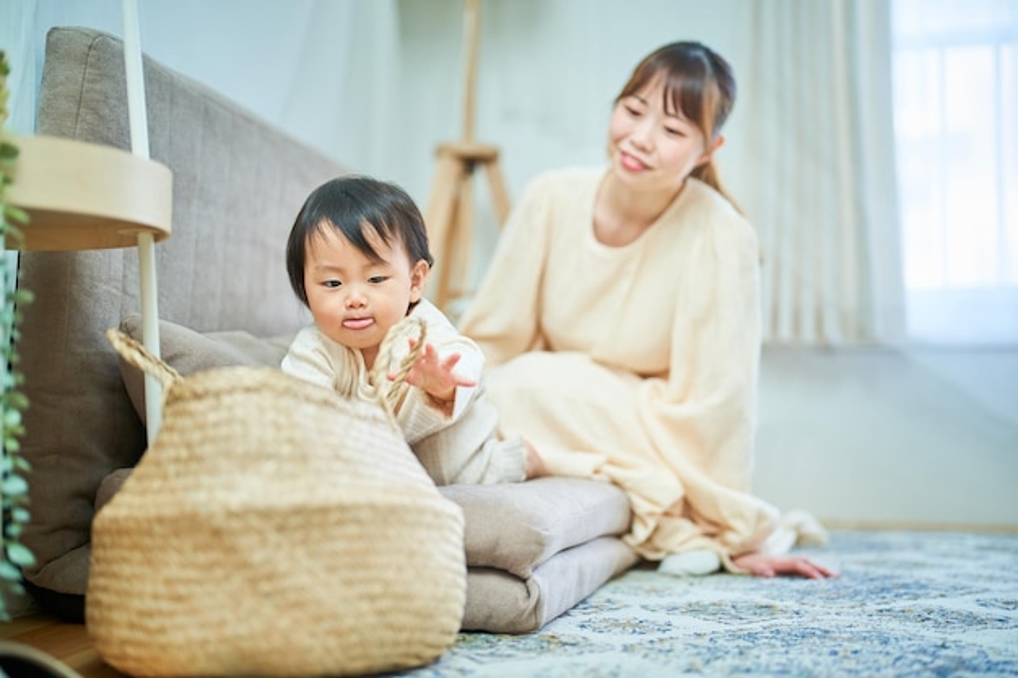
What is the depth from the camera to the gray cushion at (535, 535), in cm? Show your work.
Edges: (464, 534), (630, 519)
True span across the view ~ 20.8 cm
Span in pixels = sqrt((630 - 464)**2 + (534 - 519)**2) = 167 px
Focal length ~ 990 px
Depth = focal length * true span / span in pixels = 990 * 20.8 / 167 = 123.3 cm
